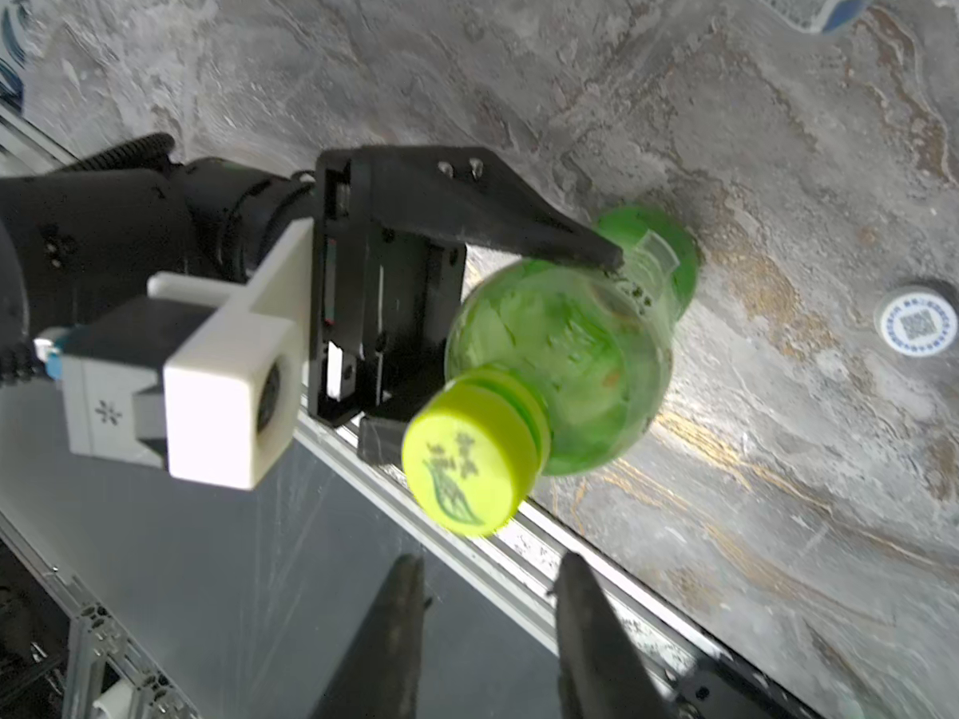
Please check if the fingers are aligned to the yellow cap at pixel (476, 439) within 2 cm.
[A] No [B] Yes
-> B
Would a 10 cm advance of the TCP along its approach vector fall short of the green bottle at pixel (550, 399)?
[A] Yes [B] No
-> B
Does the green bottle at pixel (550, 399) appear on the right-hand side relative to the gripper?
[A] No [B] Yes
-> B
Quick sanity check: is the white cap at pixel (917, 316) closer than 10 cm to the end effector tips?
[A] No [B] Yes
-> A
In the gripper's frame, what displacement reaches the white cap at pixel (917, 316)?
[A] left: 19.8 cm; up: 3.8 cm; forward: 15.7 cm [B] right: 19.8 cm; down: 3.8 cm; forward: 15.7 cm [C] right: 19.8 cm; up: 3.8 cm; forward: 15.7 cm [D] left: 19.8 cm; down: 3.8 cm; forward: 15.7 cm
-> B
